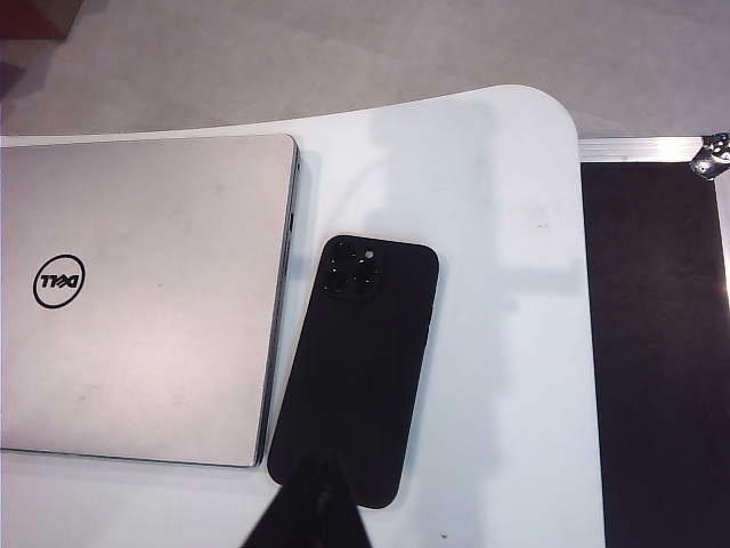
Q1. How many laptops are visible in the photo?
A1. One laptop

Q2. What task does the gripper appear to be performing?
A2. Possibly approaching the phone

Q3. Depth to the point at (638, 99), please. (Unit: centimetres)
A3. Roughly 111.4cm.

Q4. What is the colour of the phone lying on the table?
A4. The phone is black.

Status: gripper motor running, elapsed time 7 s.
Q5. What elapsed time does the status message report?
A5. 7 s

